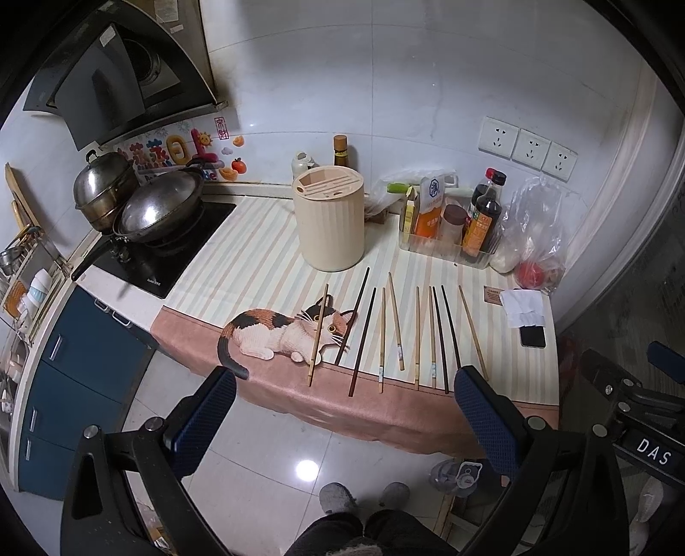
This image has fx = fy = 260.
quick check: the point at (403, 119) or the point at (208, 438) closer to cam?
The point at (208, 438)
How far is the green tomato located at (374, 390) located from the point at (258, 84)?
I can't see the green tomato here.
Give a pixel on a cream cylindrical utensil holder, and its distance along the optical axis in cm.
(328, 218), 48.9 cm
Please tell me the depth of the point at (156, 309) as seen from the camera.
Roughly 57.5 cm
